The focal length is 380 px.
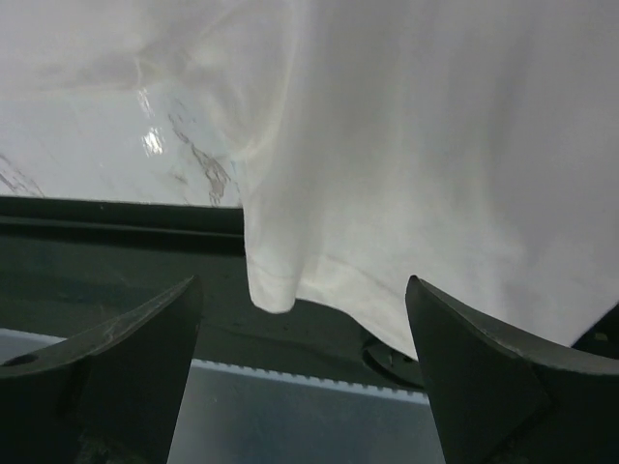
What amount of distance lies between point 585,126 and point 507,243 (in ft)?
0.201

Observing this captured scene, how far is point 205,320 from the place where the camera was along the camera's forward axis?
274 mm

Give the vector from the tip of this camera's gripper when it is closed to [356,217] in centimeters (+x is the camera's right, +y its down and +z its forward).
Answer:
(2.7, -2.8, 4.3)

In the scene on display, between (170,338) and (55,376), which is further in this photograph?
(170,338)

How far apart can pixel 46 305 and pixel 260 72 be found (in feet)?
0.922

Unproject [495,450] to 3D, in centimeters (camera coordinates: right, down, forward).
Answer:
(3.9, 4.6, 7.8)

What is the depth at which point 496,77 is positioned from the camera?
0.139 meters

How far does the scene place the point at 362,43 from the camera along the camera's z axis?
0.142 m

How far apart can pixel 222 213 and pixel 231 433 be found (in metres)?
0.296

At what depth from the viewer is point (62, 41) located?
167 millimetres

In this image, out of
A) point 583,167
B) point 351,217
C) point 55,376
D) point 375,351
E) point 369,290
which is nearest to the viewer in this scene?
point 55,376

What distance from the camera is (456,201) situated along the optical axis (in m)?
0.175

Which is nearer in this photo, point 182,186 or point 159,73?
point 159,73

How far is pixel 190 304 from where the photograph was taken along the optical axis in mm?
131

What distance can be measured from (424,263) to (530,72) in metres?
0.099

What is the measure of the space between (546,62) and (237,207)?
0.151m

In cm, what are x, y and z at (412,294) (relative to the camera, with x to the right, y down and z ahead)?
(3.9, 2.3, 13.9)

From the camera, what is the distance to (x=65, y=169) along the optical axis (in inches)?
8.52

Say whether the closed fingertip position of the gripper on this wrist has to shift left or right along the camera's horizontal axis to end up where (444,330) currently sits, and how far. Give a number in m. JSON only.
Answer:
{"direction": "right", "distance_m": 0.040}

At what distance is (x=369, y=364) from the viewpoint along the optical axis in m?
0.259

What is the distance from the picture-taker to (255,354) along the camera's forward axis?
0.288 metres

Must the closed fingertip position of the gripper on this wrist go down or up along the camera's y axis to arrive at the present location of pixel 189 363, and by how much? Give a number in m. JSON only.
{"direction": "down", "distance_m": 0.025}

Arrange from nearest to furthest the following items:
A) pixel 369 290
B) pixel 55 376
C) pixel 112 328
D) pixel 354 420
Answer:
pixel 55 376
pixel 112 328
pixel 369 290
pixel 354 420

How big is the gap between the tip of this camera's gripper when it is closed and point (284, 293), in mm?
52

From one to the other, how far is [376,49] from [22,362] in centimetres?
14.3

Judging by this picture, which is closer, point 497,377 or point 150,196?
point 497,377

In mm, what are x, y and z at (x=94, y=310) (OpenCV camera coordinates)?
(-171, 62, 300)
